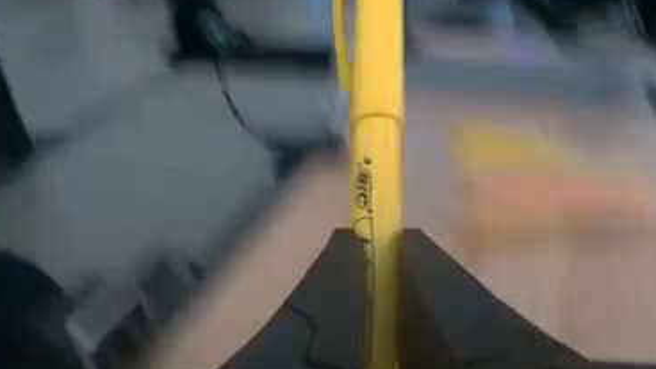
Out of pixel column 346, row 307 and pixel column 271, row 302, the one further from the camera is pixel column 271, row 302.
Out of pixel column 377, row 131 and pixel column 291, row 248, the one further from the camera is pixel column 291, row 248.
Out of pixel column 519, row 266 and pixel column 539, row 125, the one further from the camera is pixel column 539, row 125.
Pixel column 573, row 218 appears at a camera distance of 40 cm.
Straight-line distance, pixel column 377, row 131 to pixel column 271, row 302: 25 cm.
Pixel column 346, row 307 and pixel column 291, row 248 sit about 31 cm from each other.
